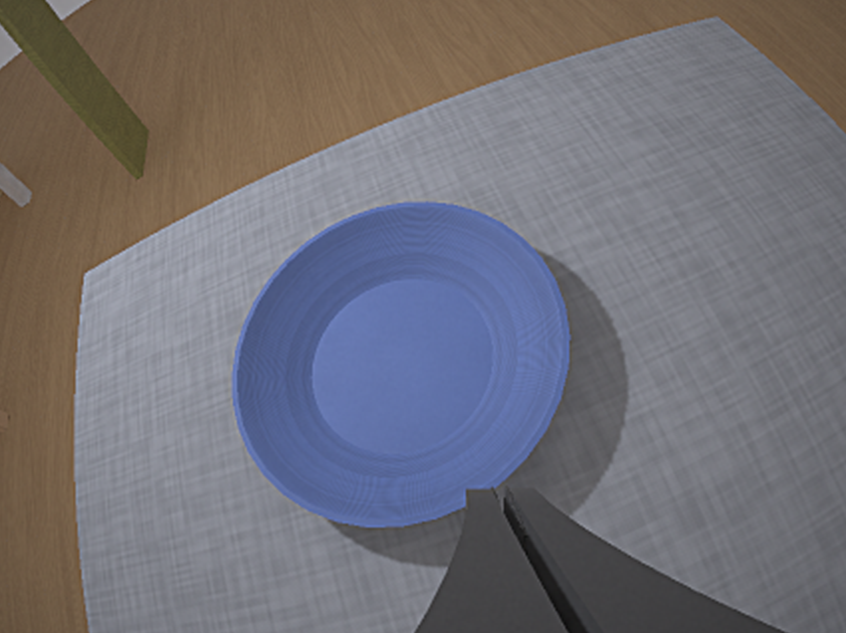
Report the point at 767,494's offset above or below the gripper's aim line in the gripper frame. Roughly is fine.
That's 0.04 metres down, gripper frame.

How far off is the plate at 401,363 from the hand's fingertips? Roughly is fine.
It's 0.14 metres.

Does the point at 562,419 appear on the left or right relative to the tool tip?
Confirmed: right.

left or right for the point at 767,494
It's right for the point at 767,494.

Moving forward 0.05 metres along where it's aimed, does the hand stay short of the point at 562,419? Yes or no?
Yes.

